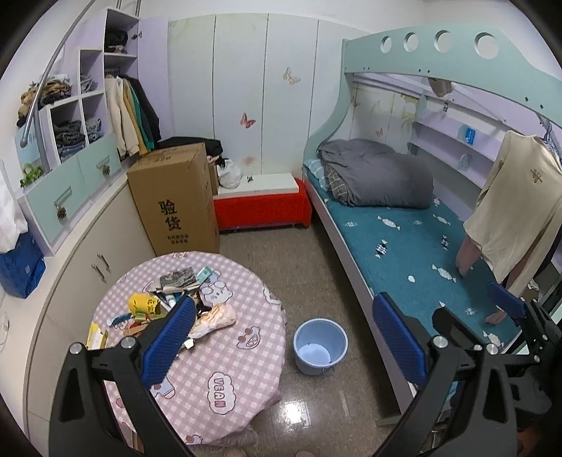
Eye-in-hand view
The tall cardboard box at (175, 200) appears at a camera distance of 1.134m.
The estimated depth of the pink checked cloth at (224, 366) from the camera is 0.395m.
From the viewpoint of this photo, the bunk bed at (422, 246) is 1.125m away.
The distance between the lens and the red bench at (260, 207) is 1.675m.
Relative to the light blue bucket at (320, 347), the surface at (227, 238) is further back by 0.710m.
